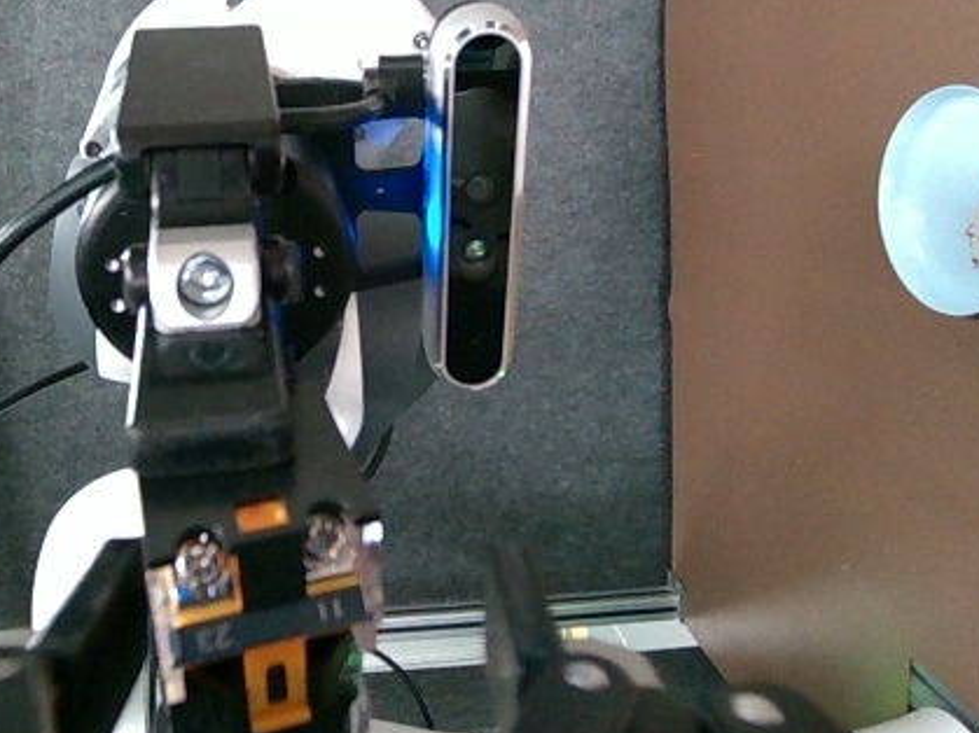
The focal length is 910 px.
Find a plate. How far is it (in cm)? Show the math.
Pixel: (952, 138)
Opposite edges: (966, 85), (966, 316)
Apparent size = 316 - 85 = 231 px
Real size ≈ 18.3 cm
Distance from the camera = focal length × real size / apparent size = 910 × 18.3 / 231 = 72.1 cm
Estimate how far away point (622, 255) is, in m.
1.40
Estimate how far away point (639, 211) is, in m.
1.39
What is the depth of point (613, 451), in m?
1.45
